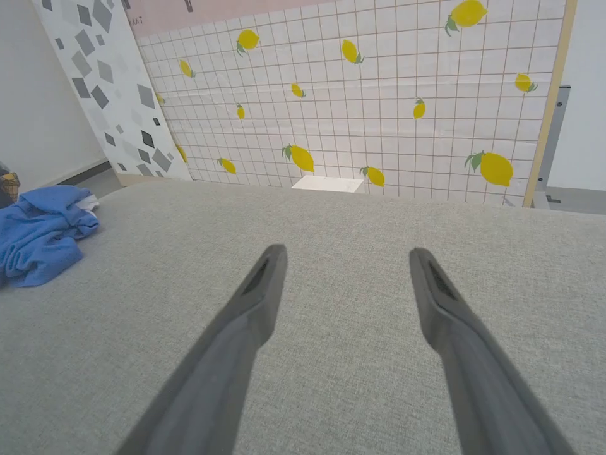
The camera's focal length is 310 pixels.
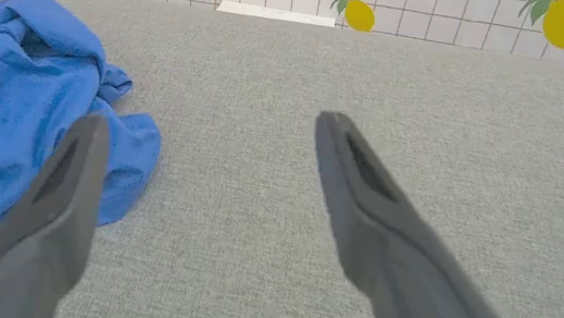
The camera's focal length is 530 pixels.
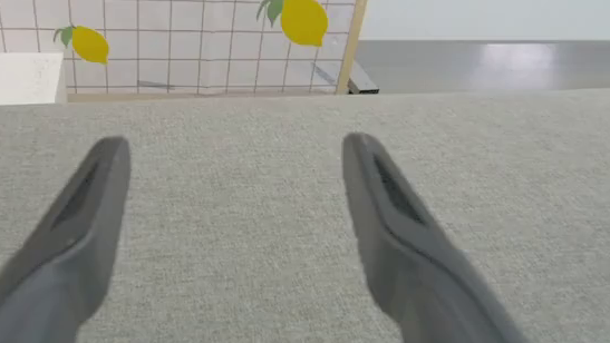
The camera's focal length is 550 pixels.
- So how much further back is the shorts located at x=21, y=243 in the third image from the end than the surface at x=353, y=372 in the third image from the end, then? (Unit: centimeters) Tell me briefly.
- Something like 16.7 cm.
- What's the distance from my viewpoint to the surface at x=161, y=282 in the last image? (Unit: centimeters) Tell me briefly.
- The surface at x=161, y=282 in the last image sits about 21.6 cm away.
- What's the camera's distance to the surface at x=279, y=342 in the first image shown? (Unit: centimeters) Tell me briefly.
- Roughly 24.3 cm from the viewpoint.
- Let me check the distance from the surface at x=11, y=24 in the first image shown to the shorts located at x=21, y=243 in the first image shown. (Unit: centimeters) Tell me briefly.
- Just about 183.5 cm.
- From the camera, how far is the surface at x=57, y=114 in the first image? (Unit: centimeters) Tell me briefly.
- 174.7 cm, roughly.
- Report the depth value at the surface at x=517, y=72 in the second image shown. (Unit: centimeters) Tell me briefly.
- The surface at x=517, y=72 in the second image shown sits about 44.4 cm away.
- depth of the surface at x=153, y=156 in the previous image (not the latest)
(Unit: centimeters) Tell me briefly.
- Depth: 27.3 cm.
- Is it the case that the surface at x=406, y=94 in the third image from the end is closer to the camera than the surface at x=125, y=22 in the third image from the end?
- Yep
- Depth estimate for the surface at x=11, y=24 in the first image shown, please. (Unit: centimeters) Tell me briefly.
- Depth: 152.1 cm.
